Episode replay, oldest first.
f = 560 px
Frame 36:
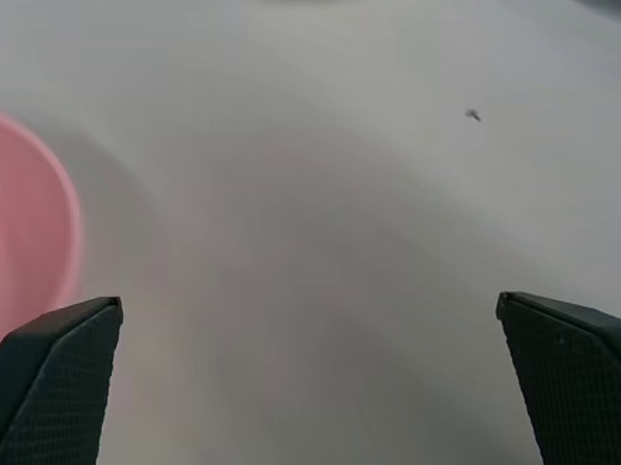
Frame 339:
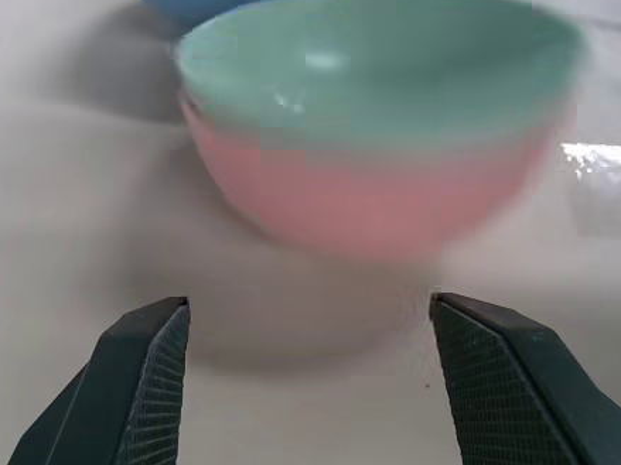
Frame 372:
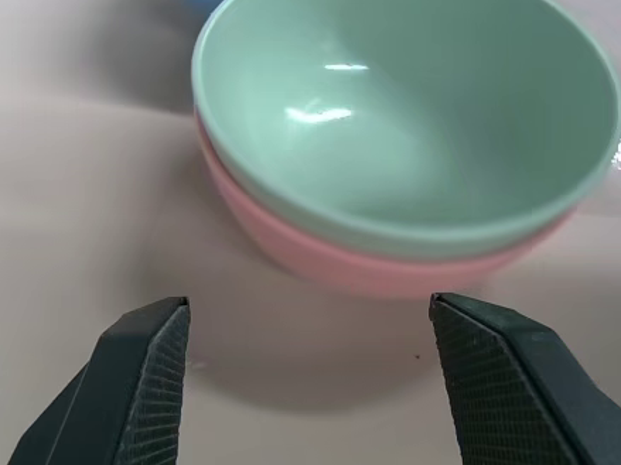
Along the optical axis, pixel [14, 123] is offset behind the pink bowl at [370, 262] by 0.091 m.
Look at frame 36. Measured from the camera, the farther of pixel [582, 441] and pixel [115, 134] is pixel [115, 134].
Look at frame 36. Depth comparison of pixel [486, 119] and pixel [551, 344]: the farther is pixel [486, 119].
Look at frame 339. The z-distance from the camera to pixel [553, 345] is 0.075 m.
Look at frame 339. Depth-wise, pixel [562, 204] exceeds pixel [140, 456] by 0.192 m.
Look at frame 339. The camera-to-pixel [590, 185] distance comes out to 0.265 m.
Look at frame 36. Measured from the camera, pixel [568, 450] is 0.082 m away.
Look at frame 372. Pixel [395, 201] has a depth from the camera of 0.227 m.
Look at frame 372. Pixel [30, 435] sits 0.061 m from the camera.
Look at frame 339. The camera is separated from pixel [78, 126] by 0.255 m.
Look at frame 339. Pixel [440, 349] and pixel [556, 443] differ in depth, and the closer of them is pixel [556, 443].
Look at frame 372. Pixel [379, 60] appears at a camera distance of 0.242 m.
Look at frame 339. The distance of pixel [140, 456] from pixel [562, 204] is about 0.235 m.
